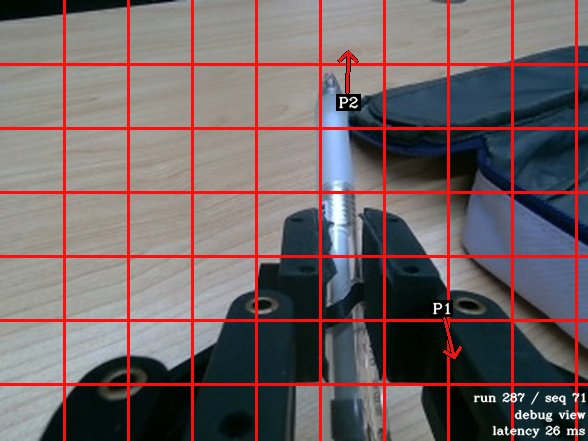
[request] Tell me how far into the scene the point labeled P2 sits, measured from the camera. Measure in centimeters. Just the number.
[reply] 33.5
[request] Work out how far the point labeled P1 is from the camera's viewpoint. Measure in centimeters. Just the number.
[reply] 6.2
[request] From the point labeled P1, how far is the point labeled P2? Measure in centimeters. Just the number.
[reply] 31.9
